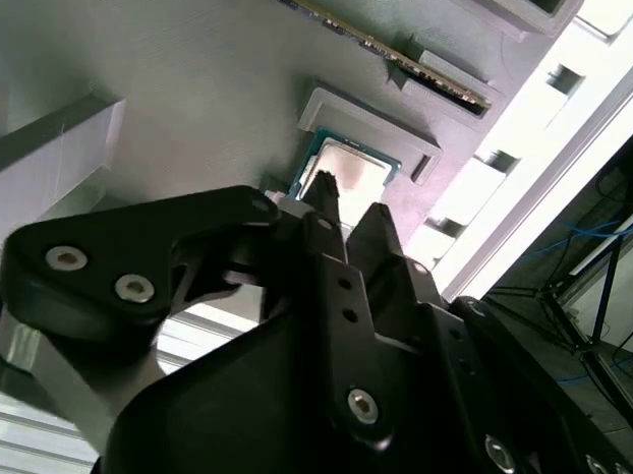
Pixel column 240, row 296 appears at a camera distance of 220 mm.
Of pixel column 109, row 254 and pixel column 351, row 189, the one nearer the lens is pixel column 109, row 254.
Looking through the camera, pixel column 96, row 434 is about 62 mm away.
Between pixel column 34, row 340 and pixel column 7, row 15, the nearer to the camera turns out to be pixel column 34, row 340.
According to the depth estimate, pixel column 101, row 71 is 158 mm from the camera.
